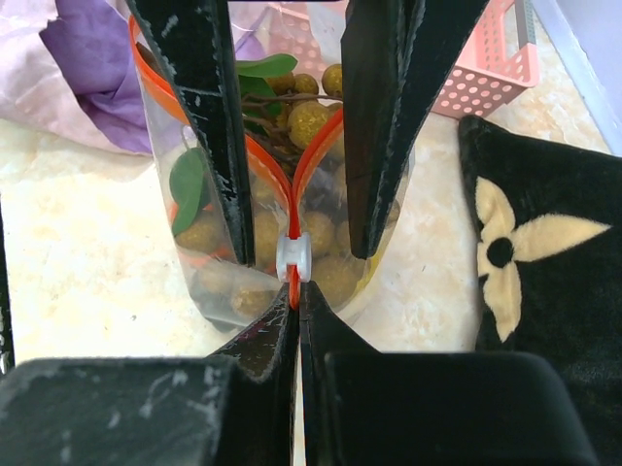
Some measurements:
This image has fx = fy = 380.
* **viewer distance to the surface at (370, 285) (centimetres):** 36.9
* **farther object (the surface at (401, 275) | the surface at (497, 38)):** surface at (497, 38)
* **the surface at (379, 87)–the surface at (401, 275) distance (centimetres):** 31.5
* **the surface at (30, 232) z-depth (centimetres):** 31.4
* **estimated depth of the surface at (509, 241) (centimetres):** 35.9
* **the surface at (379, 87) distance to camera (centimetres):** 8.4
